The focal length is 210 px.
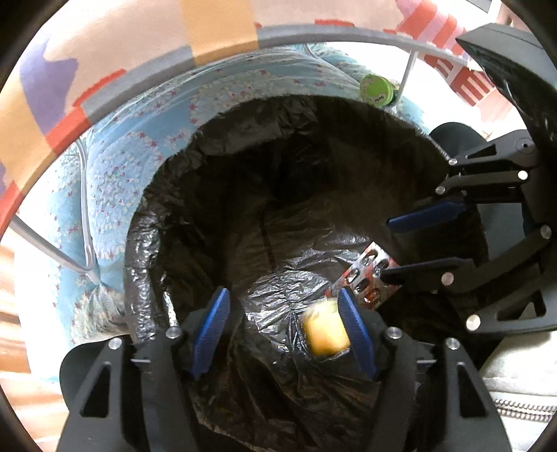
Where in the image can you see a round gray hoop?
[146,77]

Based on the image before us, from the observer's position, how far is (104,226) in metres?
0.244

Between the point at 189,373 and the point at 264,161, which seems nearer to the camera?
the point at 189,373

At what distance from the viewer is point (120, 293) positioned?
0.754 feet

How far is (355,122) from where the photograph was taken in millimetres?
136

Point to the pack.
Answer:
[366, 275]

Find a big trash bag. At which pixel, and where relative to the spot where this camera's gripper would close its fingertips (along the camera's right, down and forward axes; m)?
(313, 195), offset (0.034, -0.084, 0.111)

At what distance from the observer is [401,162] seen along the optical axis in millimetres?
150

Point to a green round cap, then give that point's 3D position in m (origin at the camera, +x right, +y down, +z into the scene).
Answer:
[376, 89], at (0.185, -0.300, 0.324)

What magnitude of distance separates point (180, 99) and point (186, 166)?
1.109ft

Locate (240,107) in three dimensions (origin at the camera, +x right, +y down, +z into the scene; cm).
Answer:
(-2.4, -7.1, 9.9)

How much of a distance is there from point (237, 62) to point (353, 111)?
15.71 inches

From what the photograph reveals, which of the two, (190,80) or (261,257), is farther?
(190,80)

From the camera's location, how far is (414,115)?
37.1 centimetres

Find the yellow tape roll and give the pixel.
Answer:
(326, 329)

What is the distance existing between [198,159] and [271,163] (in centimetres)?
6.1

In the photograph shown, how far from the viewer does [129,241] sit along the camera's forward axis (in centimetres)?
8.0

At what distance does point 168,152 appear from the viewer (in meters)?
0.275

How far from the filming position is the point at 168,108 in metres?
0.297

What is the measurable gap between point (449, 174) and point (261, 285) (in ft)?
0.695

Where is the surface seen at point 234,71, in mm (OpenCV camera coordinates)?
(-103, -345, 333)

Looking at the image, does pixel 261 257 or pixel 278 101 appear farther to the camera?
pixel 261 257
